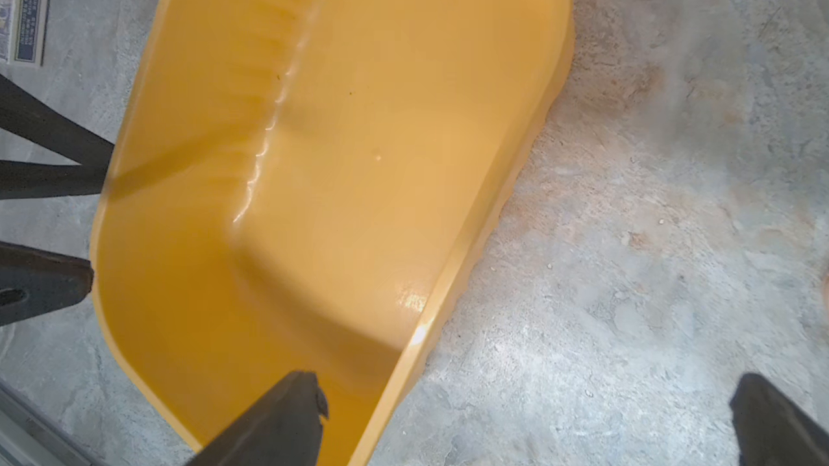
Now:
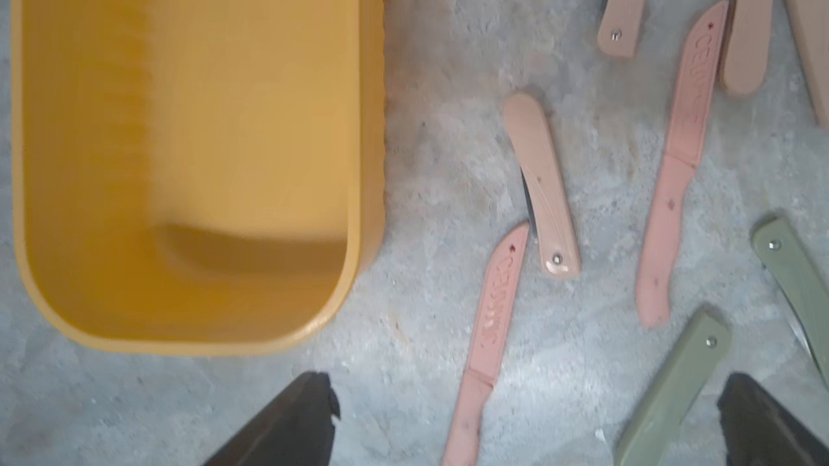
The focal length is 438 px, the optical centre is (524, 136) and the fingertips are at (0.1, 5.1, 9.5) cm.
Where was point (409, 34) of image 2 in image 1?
[671, 146]
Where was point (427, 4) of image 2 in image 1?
[704, 106]
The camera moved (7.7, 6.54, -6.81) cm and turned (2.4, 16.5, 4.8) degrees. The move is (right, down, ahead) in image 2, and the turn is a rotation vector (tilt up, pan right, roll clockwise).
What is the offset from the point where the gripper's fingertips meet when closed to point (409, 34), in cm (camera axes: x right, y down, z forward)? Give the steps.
In image 1: (671, 146)
Lens distortion: small
Corrected for the turn = (671, 146) rotated by (-2.4, -16.5, -4.8) degrees = (541, 157)
Disparity in x = 541 - 409 = 132 px
Pixels from centre = 541 - 524 = 17 px
Depth = (focal length × move right - pixels from centre × move ahead) / disparity = (438 × 7.7 - 17 × (-6.81)) / 132 = (3372.6 - (-115.77)) / 132 = 3488.37 / 132 = 26.4 cm
Right of the camera ≈ -6.9 cm
Down from the camera ≈ -5.8 cm
Offset = (right, down, depth) - fingertips = (-6.9, -5.8, 26.4) - (0.1, 5.1, 9.5) = (-7.0, -10.9, 16.9) cm
Between the fingers? no
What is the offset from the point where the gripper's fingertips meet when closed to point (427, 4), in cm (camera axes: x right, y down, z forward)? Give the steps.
In image 1: (704, 106)
Lens distortion: small
Corrected for the turn = (704, 106) rotated by (-2.4, -16.5, -4.8) degrees = (567, 117)
Disparity in x = 567 - 427 = 140 px
Pixels from centre = 567 - 524 = 43 px
Depth = (focal length × move right - pixels from centre × move ahead) / disparity = (438 × 7.7 - 43 × (-6.81)) / 140 = (3372.6 - (-292.83)) / 140 = 3665.43 / 140 = 26.2 cm
Right of the camera ≈ -5.8 cm
Down from the camera ≈ -7.3 cm
Offset = (right, down, depth) - fingertips = (-5.8, -7.3, 26.2) - (0.1, 5.1, 9.5) = (-5.9, -12.4, 16.7) cm
Between the fingers? no
